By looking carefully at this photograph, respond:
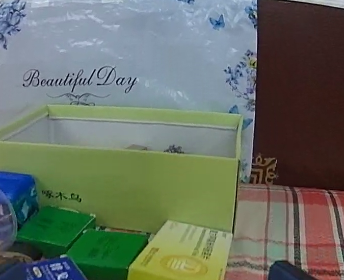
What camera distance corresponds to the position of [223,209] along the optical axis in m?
0.35

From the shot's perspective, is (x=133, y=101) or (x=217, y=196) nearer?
(x=217, y=196)

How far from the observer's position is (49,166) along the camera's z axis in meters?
0.38

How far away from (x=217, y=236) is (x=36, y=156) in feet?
0.65

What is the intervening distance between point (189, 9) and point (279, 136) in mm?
202

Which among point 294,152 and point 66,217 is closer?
point 66,217

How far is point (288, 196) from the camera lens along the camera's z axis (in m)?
0.46

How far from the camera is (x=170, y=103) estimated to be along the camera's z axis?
19.72 inches

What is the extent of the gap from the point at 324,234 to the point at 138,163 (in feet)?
0.70

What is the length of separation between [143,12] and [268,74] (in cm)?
17.9

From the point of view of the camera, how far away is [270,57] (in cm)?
46.6

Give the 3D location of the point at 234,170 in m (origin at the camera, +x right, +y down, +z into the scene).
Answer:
(0.056, 0.027, 0.338)

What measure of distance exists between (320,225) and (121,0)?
37.1cm

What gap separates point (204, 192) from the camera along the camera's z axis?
1.153ft

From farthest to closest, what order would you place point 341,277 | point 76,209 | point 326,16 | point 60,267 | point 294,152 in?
point 294,152
point 326,16
point 76,209
point 341,277
point 60,267

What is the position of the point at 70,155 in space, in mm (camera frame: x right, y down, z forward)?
(-100, 15, 366)

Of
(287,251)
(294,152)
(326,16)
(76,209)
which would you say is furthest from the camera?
(294,152)

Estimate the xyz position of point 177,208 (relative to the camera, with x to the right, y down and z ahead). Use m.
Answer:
(0.005, 0.066, 0.364)

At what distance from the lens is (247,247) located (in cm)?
36.1

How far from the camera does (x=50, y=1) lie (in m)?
0.49

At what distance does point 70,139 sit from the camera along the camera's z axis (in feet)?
1.77

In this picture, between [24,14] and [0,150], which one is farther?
[24,14]

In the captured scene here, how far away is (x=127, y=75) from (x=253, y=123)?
178 mm
